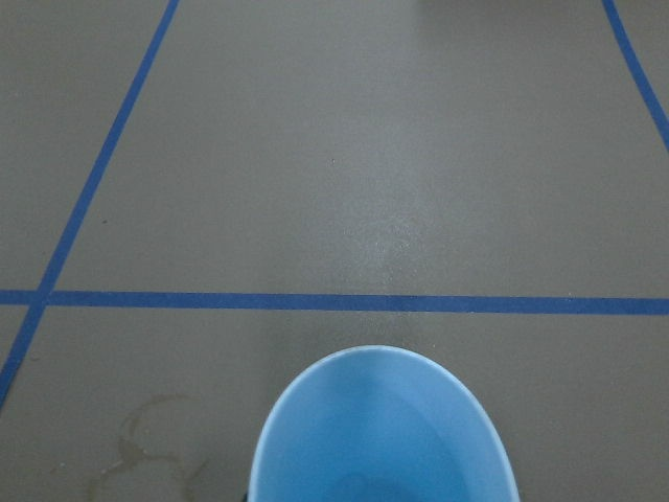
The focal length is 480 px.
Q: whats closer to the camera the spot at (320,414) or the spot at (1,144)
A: The spot at (320,414)
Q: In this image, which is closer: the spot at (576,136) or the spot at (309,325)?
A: The spot at (309,325)
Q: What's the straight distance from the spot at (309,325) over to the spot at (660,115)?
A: 29.3 cm
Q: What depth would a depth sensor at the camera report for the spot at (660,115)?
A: 34.4 cm
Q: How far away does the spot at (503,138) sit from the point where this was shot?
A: 33.9 cm
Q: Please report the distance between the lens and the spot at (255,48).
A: 41.1 cm
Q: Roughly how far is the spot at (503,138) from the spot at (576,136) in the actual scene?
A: 5.0 cm
